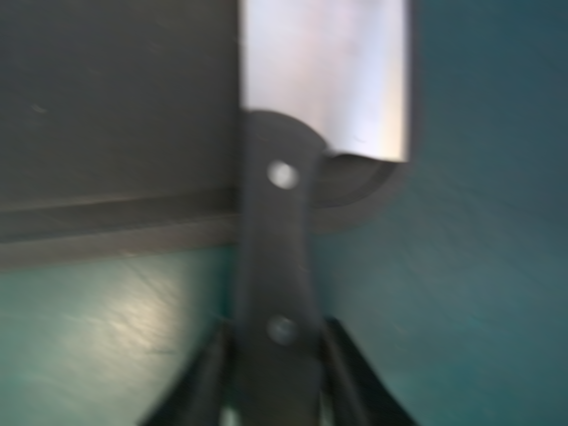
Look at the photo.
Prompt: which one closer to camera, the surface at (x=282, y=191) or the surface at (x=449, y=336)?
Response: The surface at (x=282, y=191)

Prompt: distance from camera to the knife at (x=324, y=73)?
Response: About 0.099 m

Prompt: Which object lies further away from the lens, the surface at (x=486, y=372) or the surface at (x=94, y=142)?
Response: The surface at (x=486, y=372)

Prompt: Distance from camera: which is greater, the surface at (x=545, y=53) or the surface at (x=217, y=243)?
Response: The surface at (x=545, y=53)

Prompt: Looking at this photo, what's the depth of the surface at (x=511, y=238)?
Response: About 0.125 m

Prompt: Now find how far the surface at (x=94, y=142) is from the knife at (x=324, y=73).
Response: About 0.094 m

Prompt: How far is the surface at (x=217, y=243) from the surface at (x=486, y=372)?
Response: About 0.144 m

